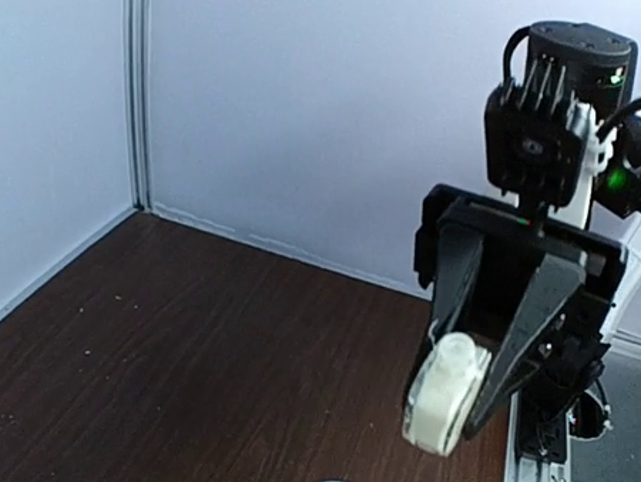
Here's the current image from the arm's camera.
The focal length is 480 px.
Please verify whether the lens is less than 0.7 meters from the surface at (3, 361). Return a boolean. true
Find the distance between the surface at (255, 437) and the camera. 0.503 meters
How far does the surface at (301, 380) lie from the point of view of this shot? 0.583 meters
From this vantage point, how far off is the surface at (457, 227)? 0.208 meters
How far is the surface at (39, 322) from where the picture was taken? 0.595 meters
